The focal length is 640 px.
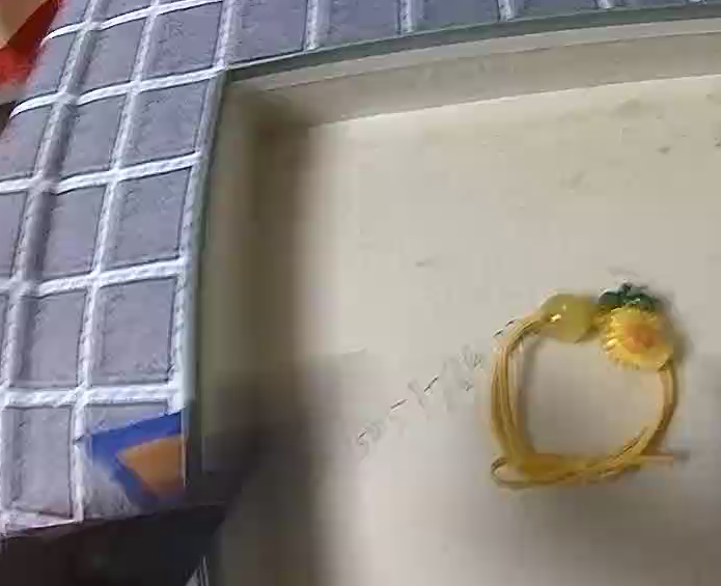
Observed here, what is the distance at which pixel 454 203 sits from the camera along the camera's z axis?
0.212 meters

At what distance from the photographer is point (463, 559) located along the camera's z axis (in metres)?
0.173

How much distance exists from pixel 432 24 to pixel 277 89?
3.08 inches

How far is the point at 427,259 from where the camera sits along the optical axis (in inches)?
8.15

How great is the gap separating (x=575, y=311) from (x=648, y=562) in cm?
8.0

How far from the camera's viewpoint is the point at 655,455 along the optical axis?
169mm

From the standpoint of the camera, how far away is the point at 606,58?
8.02 inches

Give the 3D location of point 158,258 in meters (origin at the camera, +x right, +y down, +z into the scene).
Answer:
(-0.078, -0.011, 0.236)

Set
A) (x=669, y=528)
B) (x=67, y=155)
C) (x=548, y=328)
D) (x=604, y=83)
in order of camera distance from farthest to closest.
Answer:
(x=67, y=155), (x=604, y=83), (x=548, y=328), (x=669, y=528)

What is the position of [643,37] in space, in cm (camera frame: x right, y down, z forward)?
(9.6, -8.9, 19.4)

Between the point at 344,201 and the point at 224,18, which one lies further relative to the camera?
the point at 224,18

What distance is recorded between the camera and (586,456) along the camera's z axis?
0.568ft

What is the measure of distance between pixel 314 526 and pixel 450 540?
0.132ft

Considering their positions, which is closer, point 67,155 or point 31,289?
point 31,289

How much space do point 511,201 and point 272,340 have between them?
9.2cm

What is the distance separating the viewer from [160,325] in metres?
0.226

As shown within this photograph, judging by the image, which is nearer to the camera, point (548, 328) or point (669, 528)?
point (669, 528)

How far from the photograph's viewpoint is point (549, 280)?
0.638 ft

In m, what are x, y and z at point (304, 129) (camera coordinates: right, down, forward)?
(-0.022, -0.060, 0.235)

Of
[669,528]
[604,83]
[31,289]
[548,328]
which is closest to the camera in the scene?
[669,528]

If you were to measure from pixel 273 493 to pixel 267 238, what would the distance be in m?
0.086

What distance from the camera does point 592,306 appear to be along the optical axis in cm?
18.7

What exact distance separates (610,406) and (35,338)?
212 mm
